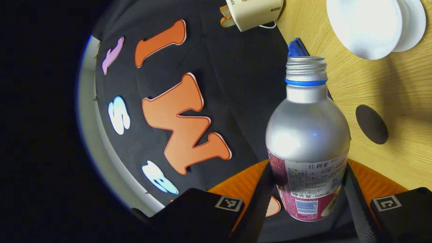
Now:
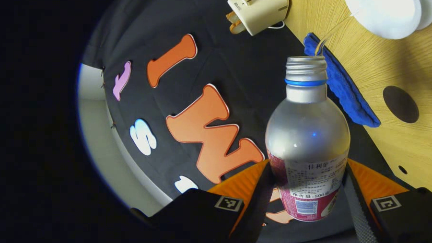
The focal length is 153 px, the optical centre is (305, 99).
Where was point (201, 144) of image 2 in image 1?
[171, 131]
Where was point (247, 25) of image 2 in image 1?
[237, 20]
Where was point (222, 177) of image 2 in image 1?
[187, 168]
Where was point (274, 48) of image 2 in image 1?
[258, 47]
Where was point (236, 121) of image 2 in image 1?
[209, 114]
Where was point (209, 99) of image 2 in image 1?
[186, 88]
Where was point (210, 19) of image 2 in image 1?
[205, 9]
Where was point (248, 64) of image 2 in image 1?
[230, 59]
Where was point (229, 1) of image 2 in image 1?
out of view
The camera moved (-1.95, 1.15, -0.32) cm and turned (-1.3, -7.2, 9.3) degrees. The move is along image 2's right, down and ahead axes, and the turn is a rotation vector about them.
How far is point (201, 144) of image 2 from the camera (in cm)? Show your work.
In image 1: (171, 131)
Lens distortion: too large to triangulate
Depth ~ 44.8 cm
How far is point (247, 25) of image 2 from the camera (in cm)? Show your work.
In image 1: (237, 20)
Lens distortion: too large to triangulate
Depth ~ 36.3 cm
